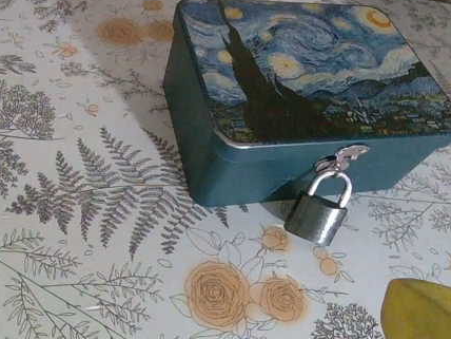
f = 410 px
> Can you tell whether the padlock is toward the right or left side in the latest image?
Right
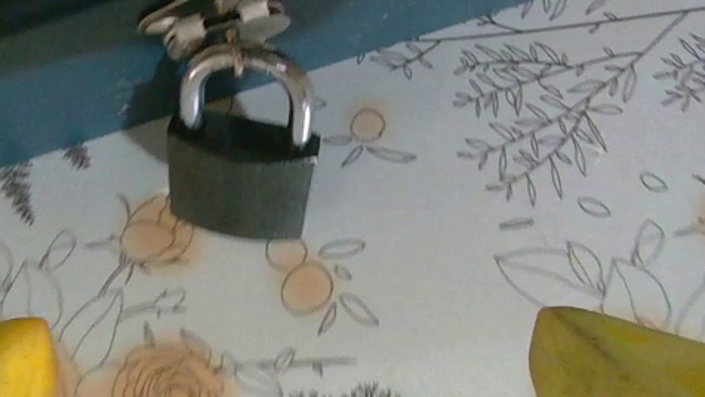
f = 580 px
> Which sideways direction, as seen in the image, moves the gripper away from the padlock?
Right
